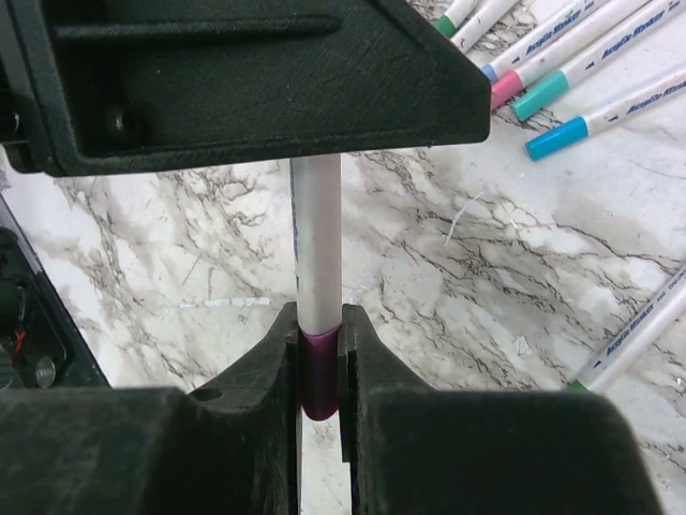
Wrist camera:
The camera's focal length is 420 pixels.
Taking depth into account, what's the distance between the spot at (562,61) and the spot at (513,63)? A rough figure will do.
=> Roughly 1 inch in a straight line.
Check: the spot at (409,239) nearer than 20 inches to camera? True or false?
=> True
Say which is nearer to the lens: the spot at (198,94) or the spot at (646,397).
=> The spot at (198,94) is closest.
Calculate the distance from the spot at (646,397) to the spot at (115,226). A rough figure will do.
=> Best guess: 17 inches.
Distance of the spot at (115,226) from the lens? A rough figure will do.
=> Depth: 15 inches.
